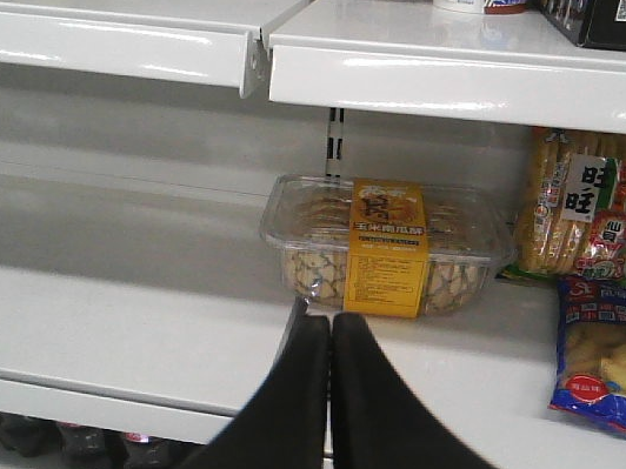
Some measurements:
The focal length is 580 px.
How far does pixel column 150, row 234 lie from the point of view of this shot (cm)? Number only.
71.7
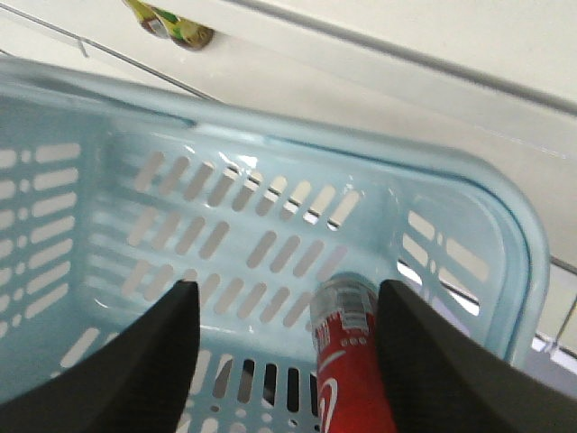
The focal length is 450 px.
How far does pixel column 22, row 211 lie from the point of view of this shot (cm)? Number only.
27.1
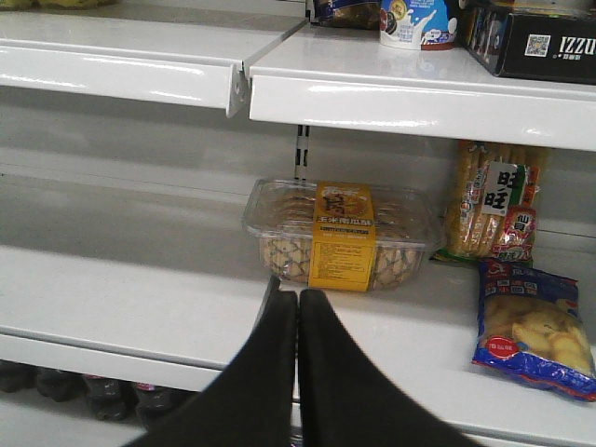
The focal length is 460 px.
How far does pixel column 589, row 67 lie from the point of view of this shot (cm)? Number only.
29.3
